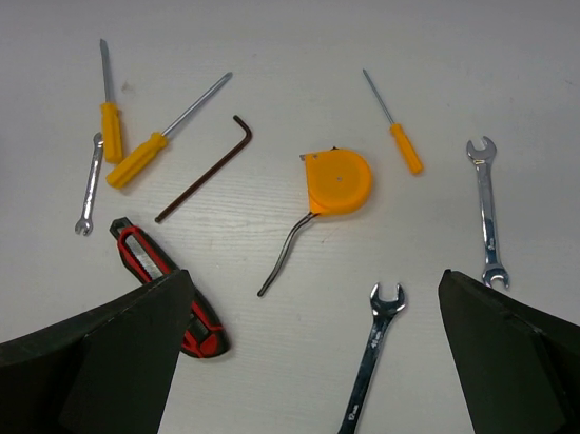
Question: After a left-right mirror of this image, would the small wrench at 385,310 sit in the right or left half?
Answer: left

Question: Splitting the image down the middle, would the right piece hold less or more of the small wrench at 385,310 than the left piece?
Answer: more

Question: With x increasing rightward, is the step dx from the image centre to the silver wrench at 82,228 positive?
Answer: no

